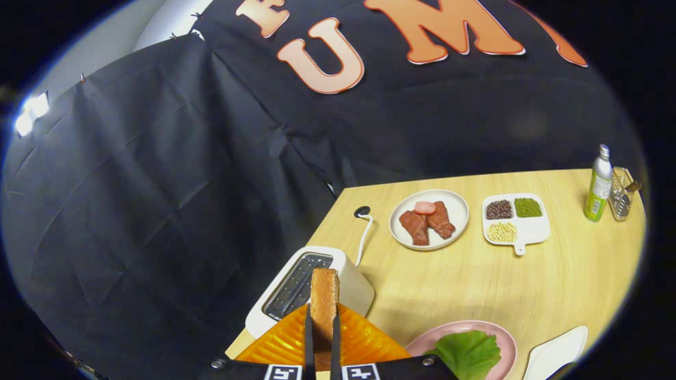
lens-to-surface at (444, 269) distance	392 mm.
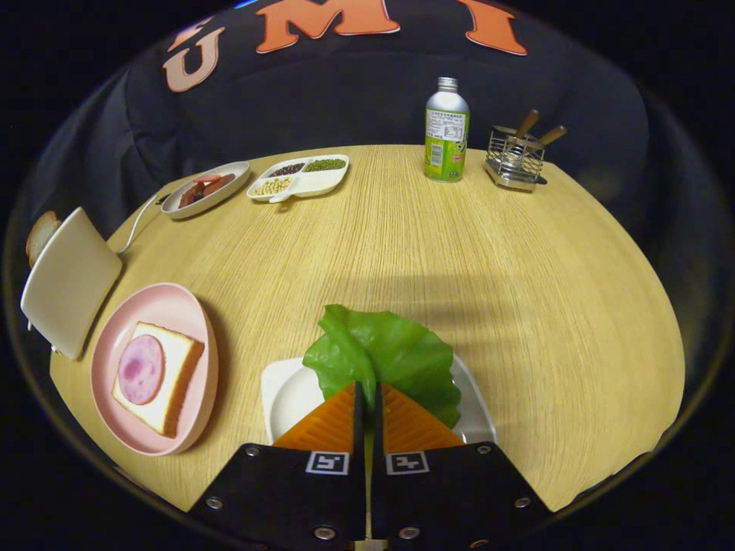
lens-to-surface at (468, 250) distance	239 mm.
